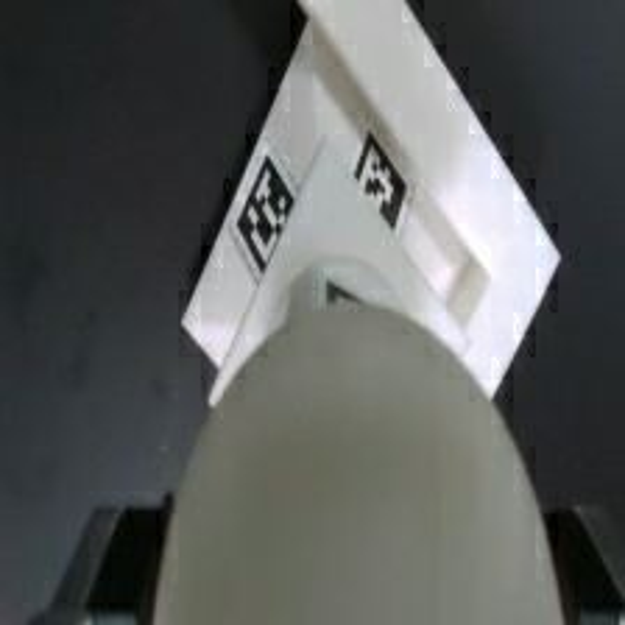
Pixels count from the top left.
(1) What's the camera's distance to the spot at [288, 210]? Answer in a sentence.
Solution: It's about 0.166 metres away.
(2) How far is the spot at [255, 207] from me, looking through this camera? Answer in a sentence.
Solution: It's 0.173 metres away.
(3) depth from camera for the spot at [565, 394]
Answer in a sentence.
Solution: That's 0.214 metres.
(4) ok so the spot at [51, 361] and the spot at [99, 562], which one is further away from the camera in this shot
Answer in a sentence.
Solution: The farther one is the spot at [51, 361].
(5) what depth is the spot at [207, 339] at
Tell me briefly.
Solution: 0.182 metres or so.
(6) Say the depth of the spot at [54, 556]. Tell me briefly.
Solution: Close to 0.207 metres.
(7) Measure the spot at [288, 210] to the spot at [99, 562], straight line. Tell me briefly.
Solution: ~0.101 metres
